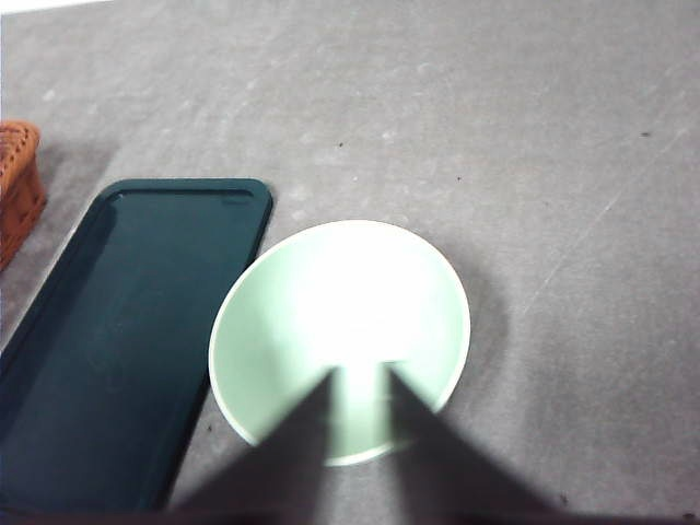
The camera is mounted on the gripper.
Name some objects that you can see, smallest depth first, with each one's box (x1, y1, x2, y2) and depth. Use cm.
light green plate: [209, 221, 470, 465], 31.3 cm
dark green tray: [0, 179, 271, 512], 32.3 cm
brown wicker basket: [0, 121, 46, 270], 40.2 cm

